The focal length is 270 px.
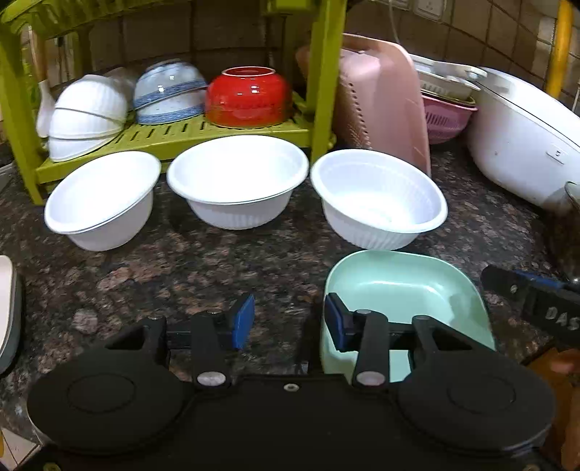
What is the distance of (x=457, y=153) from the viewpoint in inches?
18.91

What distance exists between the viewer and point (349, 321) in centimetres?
10.3

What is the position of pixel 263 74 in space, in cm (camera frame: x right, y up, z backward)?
(-3.7, 20.4, -29.8)

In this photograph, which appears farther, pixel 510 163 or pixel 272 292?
pixel 510 163

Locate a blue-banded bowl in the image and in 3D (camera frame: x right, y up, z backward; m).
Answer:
(169,91), at (-0.175, 0.204, -0.314)

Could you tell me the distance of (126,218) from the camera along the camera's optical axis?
202mm

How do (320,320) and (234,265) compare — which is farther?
(234,265)

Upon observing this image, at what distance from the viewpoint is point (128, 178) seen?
252 mm

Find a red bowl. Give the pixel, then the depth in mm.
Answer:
(248, 96), 298 mm

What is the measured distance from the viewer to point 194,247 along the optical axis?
0.806 ft

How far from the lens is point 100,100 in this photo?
0.253 m

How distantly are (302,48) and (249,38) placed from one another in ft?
0.460

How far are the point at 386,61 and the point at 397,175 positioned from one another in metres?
0.130

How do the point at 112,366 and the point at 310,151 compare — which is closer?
the point at 112,366

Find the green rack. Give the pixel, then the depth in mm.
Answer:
(319,91), 272 mm

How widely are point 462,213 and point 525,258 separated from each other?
4.54 inches

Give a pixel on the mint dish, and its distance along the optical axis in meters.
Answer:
(399, 286), 0.207 meters

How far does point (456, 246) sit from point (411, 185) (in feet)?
0.293

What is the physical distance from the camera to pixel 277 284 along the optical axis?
222 mm

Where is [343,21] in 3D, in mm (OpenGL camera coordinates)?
(53, 225, -215)

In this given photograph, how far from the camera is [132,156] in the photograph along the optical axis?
0.823ft
